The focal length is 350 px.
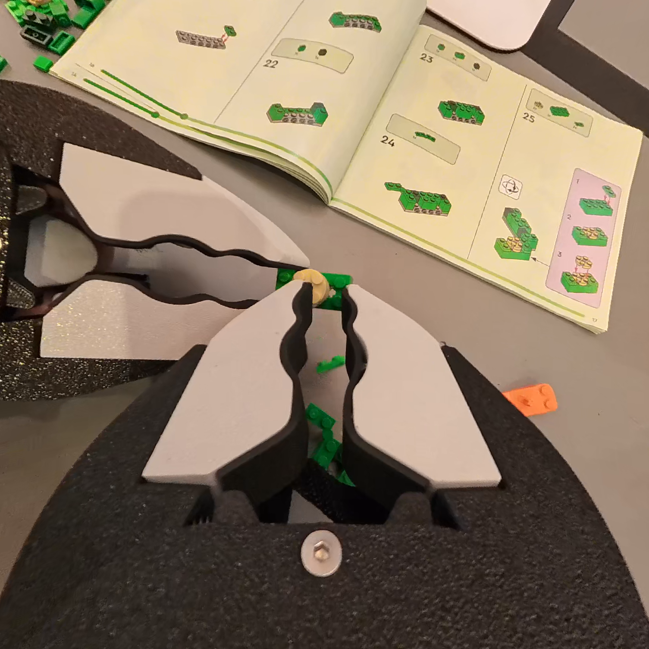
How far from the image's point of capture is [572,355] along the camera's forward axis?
226mm

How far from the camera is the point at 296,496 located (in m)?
0.186

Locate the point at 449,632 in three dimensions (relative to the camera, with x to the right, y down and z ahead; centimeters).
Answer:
(1.5, 3.7, 4.4)

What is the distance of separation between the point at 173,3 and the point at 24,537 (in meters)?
0.331

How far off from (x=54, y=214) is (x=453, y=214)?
216mm

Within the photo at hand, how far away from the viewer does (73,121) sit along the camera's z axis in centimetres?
10.4

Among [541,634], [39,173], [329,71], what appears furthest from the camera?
[329,71]

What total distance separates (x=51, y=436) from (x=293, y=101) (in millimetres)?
227

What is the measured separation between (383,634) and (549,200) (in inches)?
11.20

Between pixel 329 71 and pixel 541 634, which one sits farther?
pixel 329 71

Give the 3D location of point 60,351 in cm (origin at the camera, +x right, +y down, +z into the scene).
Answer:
(-8.4, 0.8, 11.1)

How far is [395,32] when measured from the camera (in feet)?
0.743

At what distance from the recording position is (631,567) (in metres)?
0.203

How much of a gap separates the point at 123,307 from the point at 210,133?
0.146 metres

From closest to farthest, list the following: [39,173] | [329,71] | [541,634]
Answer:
[541,634]
[39,173]
[329,71]

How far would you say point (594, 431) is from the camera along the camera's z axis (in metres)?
0.217

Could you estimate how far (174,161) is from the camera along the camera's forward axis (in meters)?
0.118

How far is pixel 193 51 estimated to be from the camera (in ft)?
0.749

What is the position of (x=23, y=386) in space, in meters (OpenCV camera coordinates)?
(-0.093, 0.019, 0.108)

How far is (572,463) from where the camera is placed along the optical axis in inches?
8.30

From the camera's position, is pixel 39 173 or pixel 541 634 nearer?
pixel 541 634

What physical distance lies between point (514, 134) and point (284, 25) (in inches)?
7.15
